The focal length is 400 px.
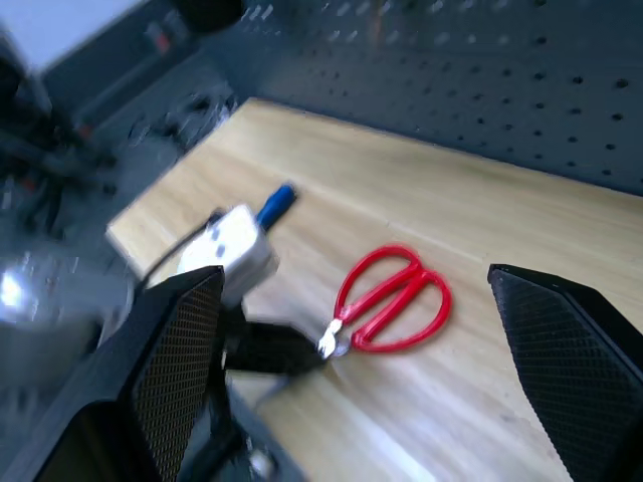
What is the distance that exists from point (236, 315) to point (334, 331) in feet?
0.293

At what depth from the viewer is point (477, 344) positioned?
0.851 feet

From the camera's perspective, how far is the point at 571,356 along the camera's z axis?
71mm

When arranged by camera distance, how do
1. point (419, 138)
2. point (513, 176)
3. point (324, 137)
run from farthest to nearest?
point (324, 137)
point (419, 138)
point (513, 176)

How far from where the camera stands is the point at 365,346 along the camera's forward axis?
28.7cm

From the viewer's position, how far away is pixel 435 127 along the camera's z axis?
375 mm

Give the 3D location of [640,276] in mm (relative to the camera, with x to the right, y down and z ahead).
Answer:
(201, 23, 243)

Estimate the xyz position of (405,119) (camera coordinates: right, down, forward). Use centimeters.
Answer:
(9.0, -12.2, 40.0)

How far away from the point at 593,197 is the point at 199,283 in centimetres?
30.6

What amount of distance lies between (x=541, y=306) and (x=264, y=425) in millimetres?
253

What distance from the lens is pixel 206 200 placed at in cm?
51.2

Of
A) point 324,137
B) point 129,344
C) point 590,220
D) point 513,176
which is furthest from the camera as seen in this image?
point 324,137

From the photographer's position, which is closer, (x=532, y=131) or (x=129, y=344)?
(x=129, y=344)

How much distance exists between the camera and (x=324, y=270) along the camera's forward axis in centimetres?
35.3

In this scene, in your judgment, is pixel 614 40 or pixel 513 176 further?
pixel 513 176

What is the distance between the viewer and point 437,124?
0.370 metres

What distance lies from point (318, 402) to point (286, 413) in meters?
0.026

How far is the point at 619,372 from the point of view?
0.199 feet

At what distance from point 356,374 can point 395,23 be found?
272 mm

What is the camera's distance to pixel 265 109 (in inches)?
23.66

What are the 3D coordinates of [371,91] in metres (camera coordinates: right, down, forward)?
(0.056, -0.153, 0.406)

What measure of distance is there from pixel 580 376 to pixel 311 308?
27.1cm

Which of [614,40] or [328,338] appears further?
[328,338]
